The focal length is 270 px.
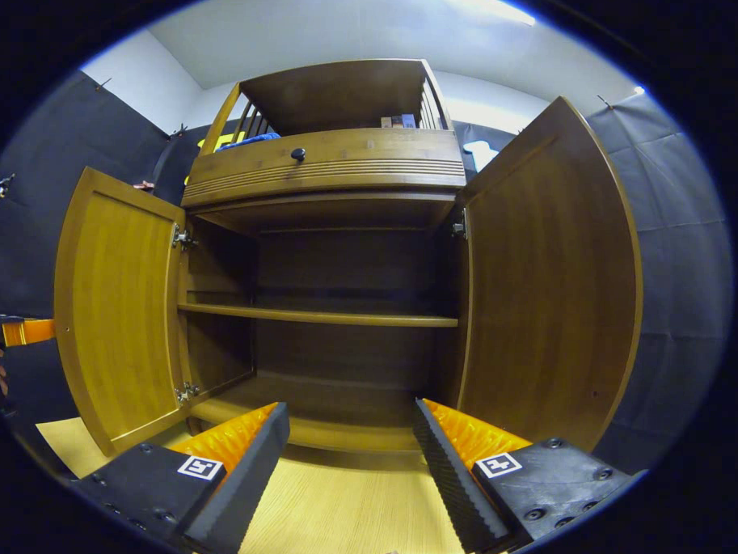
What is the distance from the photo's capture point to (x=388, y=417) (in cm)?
50.4

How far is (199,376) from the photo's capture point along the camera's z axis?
0.449 m

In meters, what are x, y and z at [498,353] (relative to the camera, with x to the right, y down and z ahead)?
(0.147, 0.094, 0.254)

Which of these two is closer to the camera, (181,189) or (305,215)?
(305,215)

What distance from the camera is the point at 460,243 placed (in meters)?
0.382

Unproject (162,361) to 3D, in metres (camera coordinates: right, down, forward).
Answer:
(-0.380, 0.176, 0.342)

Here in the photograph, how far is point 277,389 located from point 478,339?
0.559m

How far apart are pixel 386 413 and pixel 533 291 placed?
1.589ft

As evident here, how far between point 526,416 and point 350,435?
369 mm

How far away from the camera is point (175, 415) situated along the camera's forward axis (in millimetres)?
339

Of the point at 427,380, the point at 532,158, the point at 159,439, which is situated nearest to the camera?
the point at 532,158

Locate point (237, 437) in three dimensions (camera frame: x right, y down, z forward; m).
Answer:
(-0.062, 0.088, 0.090)

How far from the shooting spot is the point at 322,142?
0.408 metres

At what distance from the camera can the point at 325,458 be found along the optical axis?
42.8cm

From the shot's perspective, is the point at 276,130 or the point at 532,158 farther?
the point at 276,130

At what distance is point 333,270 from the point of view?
2.313ft

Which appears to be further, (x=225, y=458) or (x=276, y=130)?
(x=276, y=130)

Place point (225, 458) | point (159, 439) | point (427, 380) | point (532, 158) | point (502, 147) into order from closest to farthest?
point (225, 458) < point (532, 158) < point (159, 439) < point (427, 380) < point (502, 147)

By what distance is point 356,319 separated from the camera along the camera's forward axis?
385 mm

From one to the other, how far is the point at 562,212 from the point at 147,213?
0.553 metres

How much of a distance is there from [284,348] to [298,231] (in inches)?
15.51

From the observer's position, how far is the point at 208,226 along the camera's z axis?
1.615 feet

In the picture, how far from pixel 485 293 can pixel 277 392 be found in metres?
0.578
